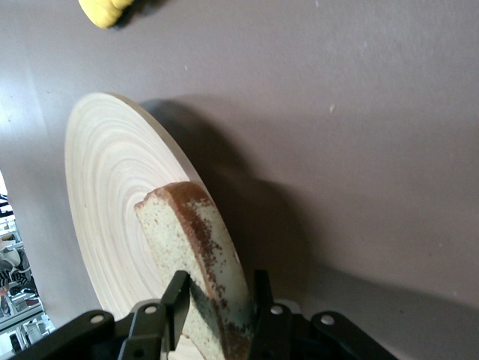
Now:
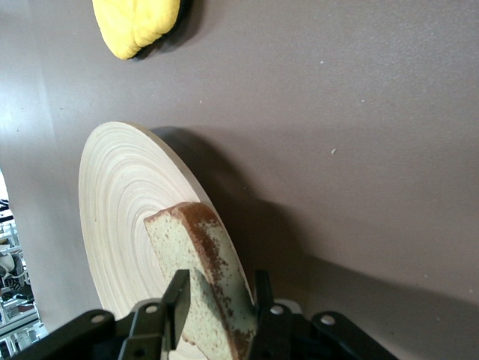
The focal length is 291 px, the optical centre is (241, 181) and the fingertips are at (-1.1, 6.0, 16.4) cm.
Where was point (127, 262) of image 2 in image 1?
[120, 248]
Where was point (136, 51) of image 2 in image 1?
[115, 16]
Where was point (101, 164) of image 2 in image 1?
[86, 144]
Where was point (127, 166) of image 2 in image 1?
[113, 144]
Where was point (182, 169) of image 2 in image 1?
[170, 144]
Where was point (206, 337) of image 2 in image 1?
[199, 330]
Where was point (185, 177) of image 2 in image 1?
[173, 152]
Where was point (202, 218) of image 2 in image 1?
[191, 197]
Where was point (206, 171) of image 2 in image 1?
[195, 146]
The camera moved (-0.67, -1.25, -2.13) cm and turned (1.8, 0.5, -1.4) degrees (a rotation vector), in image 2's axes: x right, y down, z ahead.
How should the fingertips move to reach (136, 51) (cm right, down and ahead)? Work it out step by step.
Same point in image 1: (115, 16)
Lens distortion: small
Corrected for the turn = (115, 16) rotated by (-1.8, -0.5, 1.4) degrees = (118, 24)
Parallax in y = 24 - 51 = -27 px
Pixels from centre = 24 - 181 = -157 px
Depth = (focal length × move down - pixels from centre × move ahead) / parallax = (291 × (-1.25) - (-157) × (-2.13)) / (-27) = (-363.75 - 334.41) / (-27) = -698.16 / (-27) = 25.9 cm
Right of the camera = (x - centre x) × depth / focal length = (136 - 241) × 25.9 / 291 = -9.3 cm
Down from the camera = (y - centre y) × depth / focal length = (51 - 181) × 25.9 / 291 = -11.6 cm
From the fingertips = (right, down, depth) - fingertips = (-9.3, -11.6, 25.9) - (-1.1, 6.0, 16.4) = (-8.2, -17.6, 9.5) cm
Between the fingers? no
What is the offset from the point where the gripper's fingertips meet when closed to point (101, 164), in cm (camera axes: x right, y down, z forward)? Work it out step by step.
Same point in image 1: (86, 144)
Lens distortion: small
Corrected for the turn = (86, 144) rotated by (-1.8, -0.5, 1.4) degrees = (84, 149)
Parallax in x = 84 - 101 = -17 px
Pixels from centre = 84 - 241 = -157 px
Depth = (focal length × move right - pixels from centre × move ahead) / parallax = (291 × (-0.67) - (-157) × (-2.13)) / (-17) = (-194.97 - 334.41) / (-17) = -529.38 / (-17) = 31.1 cm
Right of the camera = (x - centre x) × depth / focal length = (101 - 241) × 31.1 / 291 = -15.0 cm
Down from the camera = (y - centre y) × depth / focal length = (164 - 181) × 31.1 / 291 = -1.8 cm
From the fingertips = (right, down, depth) - fingertips = (-15.0, -1.8, 31.1) - (-1.1, 6.0, 16.4) = (-13.9, -7.8, 14.7) cm
Between the fingers? no
